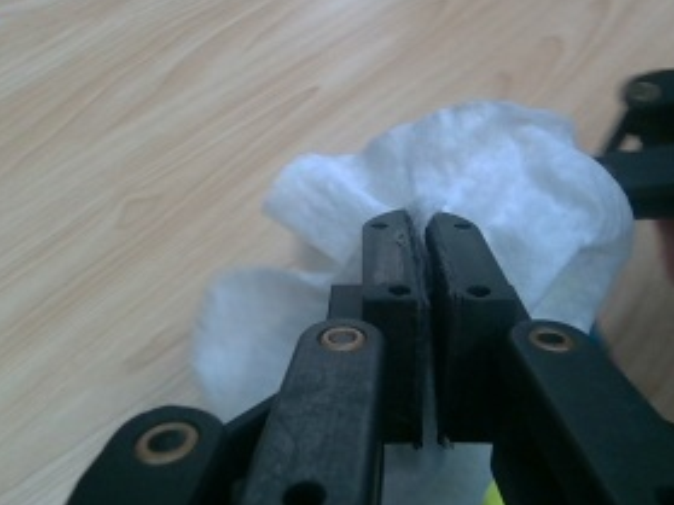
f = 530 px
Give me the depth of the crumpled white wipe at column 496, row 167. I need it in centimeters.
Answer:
around 10 cm
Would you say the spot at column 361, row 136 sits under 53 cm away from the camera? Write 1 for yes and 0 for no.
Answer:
1
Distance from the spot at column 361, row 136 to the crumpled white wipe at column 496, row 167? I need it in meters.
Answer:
around 0.15 m
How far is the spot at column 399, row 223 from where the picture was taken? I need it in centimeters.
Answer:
around 10 cm
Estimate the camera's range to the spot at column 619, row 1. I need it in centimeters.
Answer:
around 28 cm
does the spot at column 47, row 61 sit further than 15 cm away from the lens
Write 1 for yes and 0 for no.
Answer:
1
